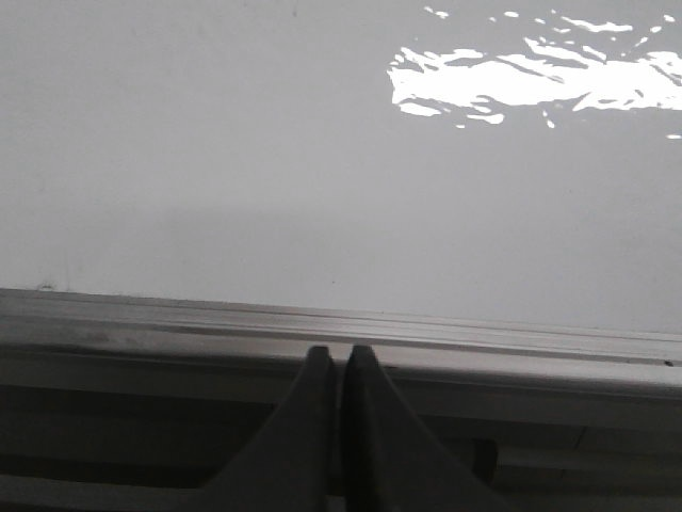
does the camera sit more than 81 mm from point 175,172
yes
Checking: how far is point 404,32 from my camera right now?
203 mm
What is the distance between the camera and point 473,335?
184 mm
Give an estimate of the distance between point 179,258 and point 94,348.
41 mm
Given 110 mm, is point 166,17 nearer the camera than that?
no
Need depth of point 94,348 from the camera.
184 mm
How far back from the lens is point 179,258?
194 mm
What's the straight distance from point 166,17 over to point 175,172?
62 mm
